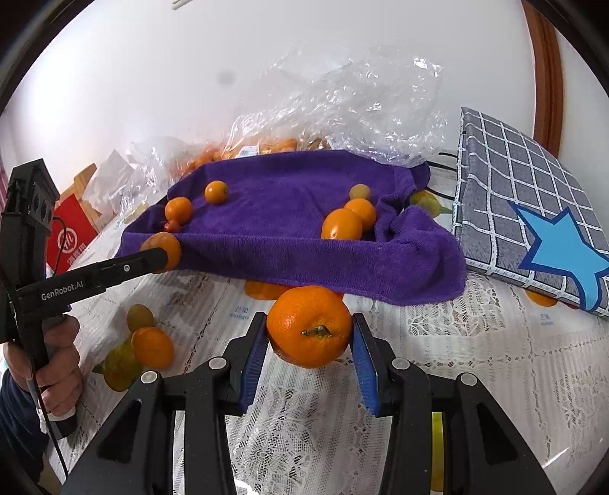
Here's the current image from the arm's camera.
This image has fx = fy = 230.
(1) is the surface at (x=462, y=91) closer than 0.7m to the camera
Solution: yes
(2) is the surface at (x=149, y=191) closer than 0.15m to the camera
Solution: no
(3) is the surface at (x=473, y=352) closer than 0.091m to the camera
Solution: no
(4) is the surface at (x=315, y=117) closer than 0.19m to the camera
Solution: no
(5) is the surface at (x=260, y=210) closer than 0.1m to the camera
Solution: no
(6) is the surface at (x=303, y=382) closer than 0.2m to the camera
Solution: yes
